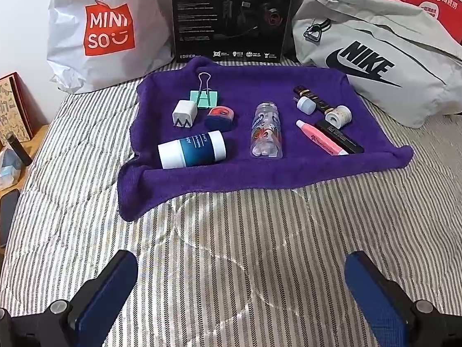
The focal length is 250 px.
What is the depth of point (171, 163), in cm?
27.3
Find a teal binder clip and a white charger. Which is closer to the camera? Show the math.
Teal binder clip: at (204, 95), depth: about 36.0 cm
White charger: at (184, 114), depth: about 32.5 cm
Compare the depths: 32.5 < 36.0
Closer: white charger
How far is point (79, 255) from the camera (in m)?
0.234
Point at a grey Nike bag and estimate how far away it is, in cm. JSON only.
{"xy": [388, 59], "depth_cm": 33.9}
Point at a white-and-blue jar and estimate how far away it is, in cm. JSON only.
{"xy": [191, 149], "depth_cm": 27.7}
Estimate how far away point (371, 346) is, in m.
0.192
